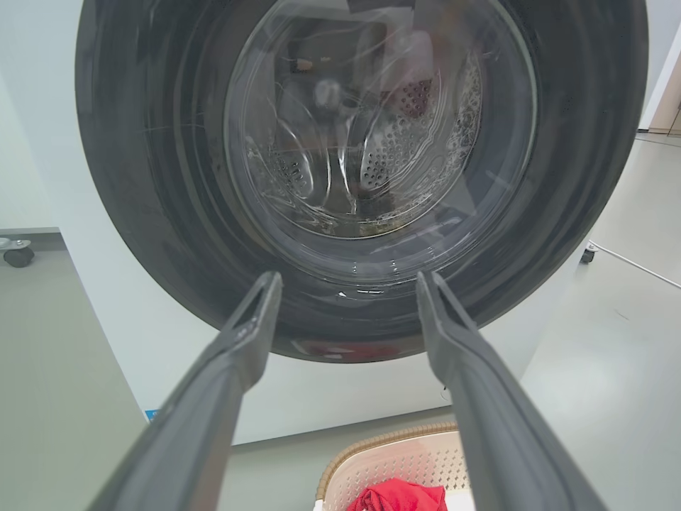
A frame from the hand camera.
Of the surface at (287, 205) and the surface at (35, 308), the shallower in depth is the surface at (287, 205).
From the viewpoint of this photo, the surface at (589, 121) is 33 centimetres away.
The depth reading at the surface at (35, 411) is 57 centimetres.
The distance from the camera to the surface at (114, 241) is 32 centimetres.
